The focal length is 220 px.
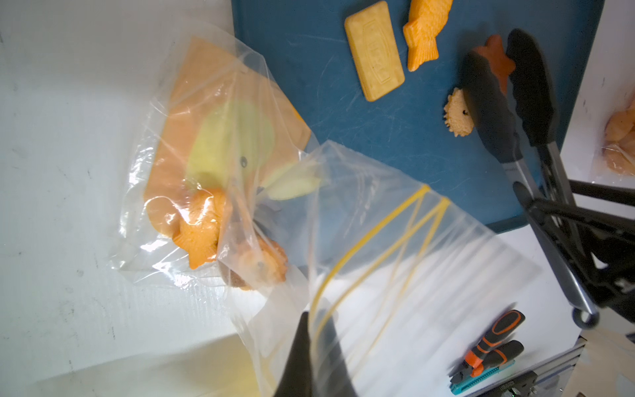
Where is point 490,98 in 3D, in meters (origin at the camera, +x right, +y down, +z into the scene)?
(0.147, -0.079, 0.187)

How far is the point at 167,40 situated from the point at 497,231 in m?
0.386

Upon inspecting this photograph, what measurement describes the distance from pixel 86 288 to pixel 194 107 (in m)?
0.145

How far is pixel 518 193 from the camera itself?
0.214m

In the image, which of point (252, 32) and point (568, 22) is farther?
point (568, 22)

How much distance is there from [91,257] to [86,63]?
0.382ft

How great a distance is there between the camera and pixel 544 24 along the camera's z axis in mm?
224

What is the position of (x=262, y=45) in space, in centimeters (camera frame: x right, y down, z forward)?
(-3.6, -9.6, 14.9)

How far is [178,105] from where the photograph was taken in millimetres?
137

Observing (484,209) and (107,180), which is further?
(484,209)

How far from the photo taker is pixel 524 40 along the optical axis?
19.3 cm

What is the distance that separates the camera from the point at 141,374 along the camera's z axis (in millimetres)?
188

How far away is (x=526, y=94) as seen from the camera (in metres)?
0.210

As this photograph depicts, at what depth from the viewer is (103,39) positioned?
0.125 m

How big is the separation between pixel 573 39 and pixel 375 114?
25.7 cm

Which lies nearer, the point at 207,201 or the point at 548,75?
the point at 207,201

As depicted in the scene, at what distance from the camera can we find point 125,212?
0.152 meters
